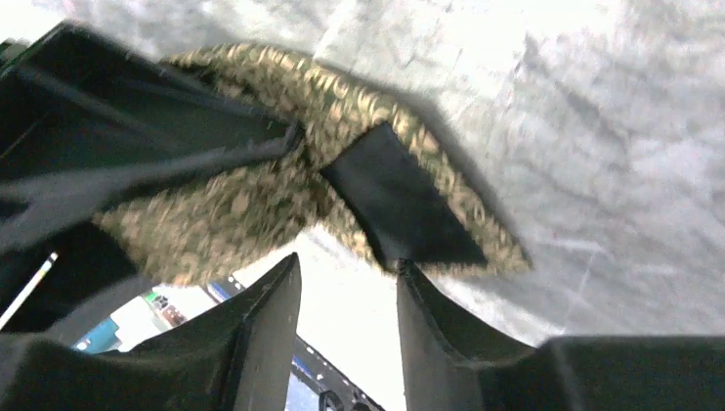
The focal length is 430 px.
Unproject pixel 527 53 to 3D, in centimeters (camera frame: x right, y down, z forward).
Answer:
(3.2, -3.0, 8.4)

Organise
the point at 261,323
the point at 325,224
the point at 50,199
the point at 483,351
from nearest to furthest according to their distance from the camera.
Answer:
the point at 483,351, the point at 261,323, the point at 50,199, the point at 325,224

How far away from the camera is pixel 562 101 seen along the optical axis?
0.085 metres

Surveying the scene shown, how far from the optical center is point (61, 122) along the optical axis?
0.129 m

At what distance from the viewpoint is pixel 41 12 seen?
0.254 metres

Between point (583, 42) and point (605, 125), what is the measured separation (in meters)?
0.017

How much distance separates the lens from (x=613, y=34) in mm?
72

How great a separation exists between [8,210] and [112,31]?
0.129 meters

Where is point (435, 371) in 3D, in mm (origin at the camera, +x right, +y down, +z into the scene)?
(11, 25, 64)

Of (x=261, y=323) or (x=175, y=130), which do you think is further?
(x=175, y=130)

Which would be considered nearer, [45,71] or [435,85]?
[435,85]

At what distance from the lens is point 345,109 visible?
4.85 inches

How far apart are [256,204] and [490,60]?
0.087 m

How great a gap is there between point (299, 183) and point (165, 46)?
8.8 cm

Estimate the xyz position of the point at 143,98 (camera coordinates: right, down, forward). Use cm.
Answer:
(-7.0, -3.4, 13.6)

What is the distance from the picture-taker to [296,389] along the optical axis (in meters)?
0.508

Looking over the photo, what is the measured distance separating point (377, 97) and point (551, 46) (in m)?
0.048

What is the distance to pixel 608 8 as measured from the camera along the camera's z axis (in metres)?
0.070

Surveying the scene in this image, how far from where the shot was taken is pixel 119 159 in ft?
0.401

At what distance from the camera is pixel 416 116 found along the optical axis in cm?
11.3

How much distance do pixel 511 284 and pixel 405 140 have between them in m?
0.057

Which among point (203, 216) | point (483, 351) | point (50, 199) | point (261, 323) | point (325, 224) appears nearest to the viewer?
point (483, 351)
